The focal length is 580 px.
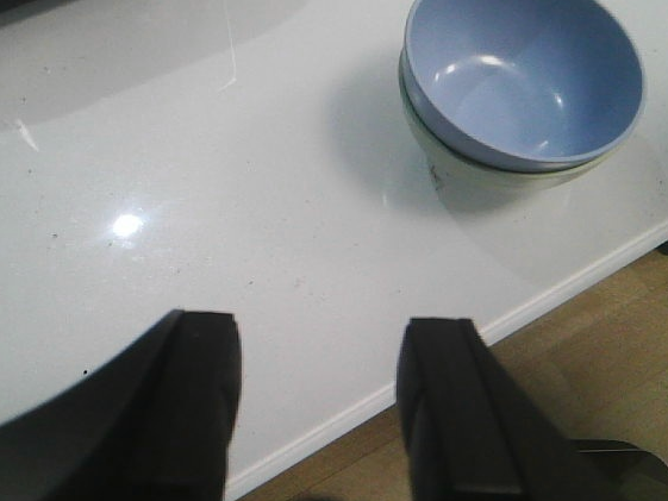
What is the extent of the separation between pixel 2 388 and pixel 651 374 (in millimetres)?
1098

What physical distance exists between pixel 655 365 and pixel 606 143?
0.962m

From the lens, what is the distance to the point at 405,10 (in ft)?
1.369

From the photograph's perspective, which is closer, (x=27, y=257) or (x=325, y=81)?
(x=27, y=257)

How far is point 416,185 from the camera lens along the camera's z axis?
361 millimetres

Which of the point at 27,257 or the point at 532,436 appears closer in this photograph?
the point at 532,436

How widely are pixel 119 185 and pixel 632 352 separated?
1.043 m

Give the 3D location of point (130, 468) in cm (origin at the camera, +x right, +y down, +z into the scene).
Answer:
(-2.6, 2.8, 7.7)

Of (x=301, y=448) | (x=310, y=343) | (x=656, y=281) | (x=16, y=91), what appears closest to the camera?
(x=301, y=448)

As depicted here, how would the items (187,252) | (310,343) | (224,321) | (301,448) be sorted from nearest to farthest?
(224,321) → (301,448) → (310,343) → (187,252)

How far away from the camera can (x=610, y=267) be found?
1.118 ft

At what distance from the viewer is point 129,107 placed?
0.386 m

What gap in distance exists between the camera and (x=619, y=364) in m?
1.105

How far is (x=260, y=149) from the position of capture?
37.3cm

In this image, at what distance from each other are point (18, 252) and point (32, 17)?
0.190 metres

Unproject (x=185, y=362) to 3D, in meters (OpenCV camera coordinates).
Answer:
(-0.025, 0.019, 0.098)

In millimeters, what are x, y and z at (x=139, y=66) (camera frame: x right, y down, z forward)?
(-135, -128, 400)

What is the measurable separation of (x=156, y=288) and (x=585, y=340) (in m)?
0.983

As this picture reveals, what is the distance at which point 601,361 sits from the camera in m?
1.108

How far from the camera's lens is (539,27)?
0.359 m

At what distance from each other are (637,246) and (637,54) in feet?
0.357

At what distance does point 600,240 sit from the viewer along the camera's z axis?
0.347 metres

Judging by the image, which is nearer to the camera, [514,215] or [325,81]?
[514,215]
